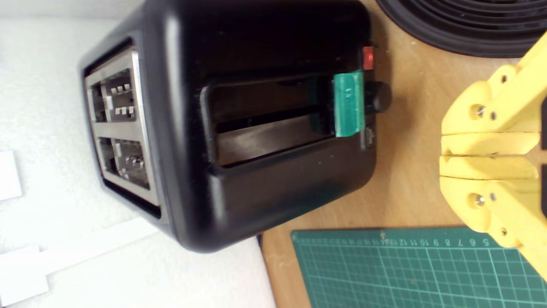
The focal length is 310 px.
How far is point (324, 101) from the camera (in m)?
0.310
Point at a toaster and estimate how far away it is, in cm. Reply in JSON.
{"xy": [239, 128], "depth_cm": 25.5}
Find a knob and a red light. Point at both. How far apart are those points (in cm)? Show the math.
Knob: at (379, 97), depth ≈ 32.7 cm
Red light: at (368, 58), depth ≈ 34.0 cm
Offset in the image plane ≈ 4.4 cm
Depth offset = 34.0 - 32.7 = 1.3 cm
Total distance = √(offset in the image plane² + depth offset²) = √(4.4² + 1.3²) = 4.6 cm
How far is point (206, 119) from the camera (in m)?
0.237
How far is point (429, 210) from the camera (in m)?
0.364
